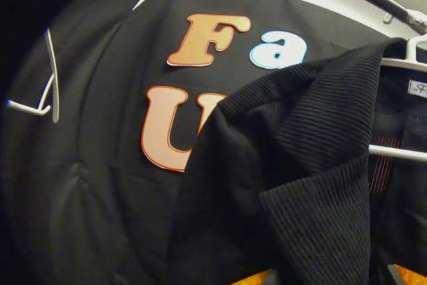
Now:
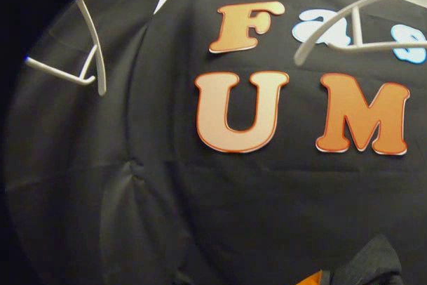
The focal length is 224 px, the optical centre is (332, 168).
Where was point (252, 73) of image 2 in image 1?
[200, 93]
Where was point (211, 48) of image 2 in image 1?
[169, 59]
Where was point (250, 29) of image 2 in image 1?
[210, 45]
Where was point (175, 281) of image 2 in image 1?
[114, 282]
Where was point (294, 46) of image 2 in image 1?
[246, 70]
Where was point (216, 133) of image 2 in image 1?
[158, 149]
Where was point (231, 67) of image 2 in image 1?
[183, 83]
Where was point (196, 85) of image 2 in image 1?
[147, 97]
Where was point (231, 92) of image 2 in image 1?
[178, 109]
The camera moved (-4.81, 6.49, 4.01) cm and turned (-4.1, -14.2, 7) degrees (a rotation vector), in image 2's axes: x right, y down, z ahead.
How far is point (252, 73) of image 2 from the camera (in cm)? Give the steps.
Match in image 1: (200, 93)
Lens distortion: too large to triangulate
Depth by eye: about 63.5 cm
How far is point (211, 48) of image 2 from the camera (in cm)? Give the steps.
Match in image 1: (169, 59)
Lens distortion: too large to triangulate
Depth by eye: about 60.1 cm
